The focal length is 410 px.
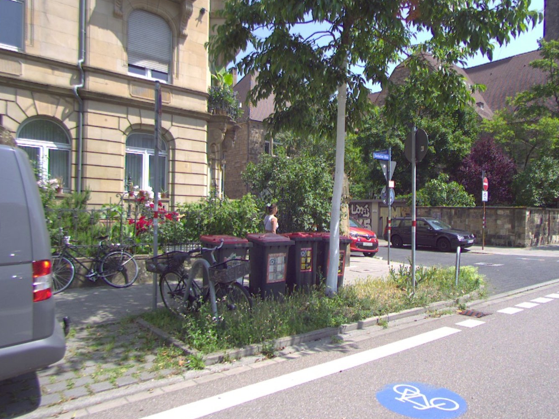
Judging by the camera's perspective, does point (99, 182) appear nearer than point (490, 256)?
Yes

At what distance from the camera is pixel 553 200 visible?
83.0 ft

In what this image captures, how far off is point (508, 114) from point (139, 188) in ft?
87.1

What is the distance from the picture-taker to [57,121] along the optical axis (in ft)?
41.5

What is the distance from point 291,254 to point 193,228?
3687mm

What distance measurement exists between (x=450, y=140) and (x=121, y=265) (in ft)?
77.3

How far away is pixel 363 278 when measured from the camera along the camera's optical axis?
9108 mm

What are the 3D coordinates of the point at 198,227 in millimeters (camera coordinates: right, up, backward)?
(-1899, -402, -9755)

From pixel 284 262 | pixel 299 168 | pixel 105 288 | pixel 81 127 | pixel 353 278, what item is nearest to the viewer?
pixel 284 262

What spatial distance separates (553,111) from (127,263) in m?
27.8

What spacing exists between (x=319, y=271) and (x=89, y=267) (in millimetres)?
4065

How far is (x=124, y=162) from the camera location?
14.0 metres

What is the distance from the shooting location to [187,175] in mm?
14772

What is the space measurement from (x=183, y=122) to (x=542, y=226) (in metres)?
17.5

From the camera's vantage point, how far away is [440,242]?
18.1m

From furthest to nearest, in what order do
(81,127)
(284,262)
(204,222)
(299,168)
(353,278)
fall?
(81,127), (299,168), (204,222), (353,278), (284,262)

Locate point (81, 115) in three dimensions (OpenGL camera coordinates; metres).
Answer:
(-5.93, 2.72, -12.73)

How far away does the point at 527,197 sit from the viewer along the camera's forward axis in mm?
25239

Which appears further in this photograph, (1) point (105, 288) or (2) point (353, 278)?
(2) point (353, 278)

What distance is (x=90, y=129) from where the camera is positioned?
12818 mm

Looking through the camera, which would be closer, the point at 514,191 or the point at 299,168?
the point at 299,168

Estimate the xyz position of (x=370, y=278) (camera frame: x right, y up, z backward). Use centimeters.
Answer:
(180, -133, -812)

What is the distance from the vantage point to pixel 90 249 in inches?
307
